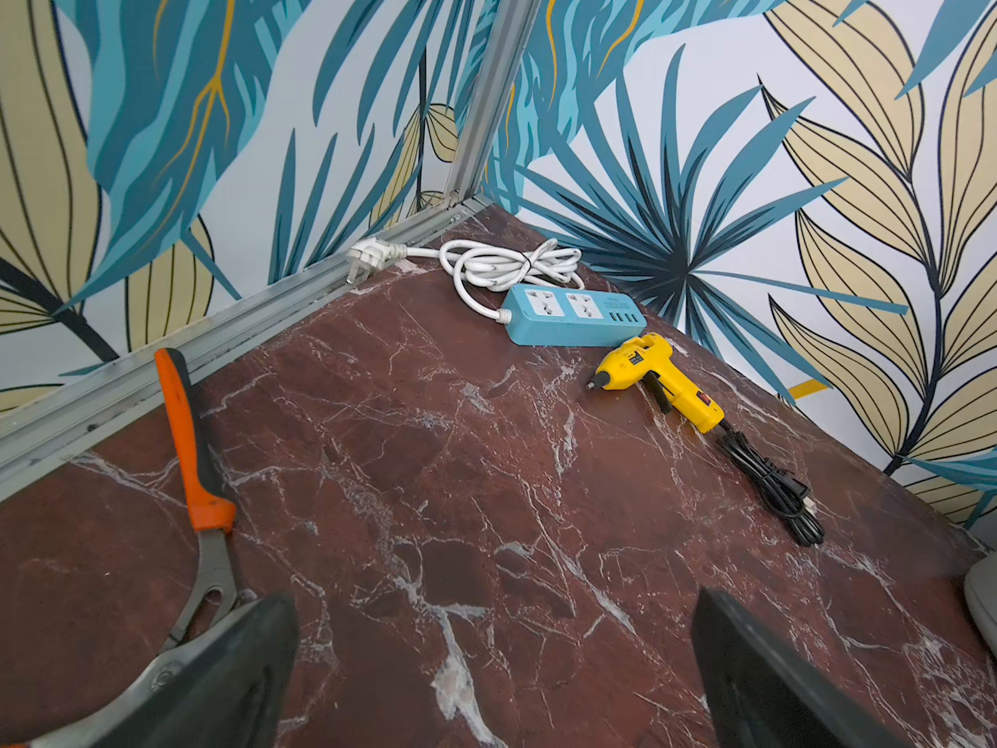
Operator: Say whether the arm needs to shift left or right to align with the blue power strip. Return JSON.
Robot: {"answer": "right"}
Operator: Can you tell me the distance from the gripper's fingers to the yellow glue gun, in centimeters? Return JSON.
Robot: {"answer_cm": 34.9}
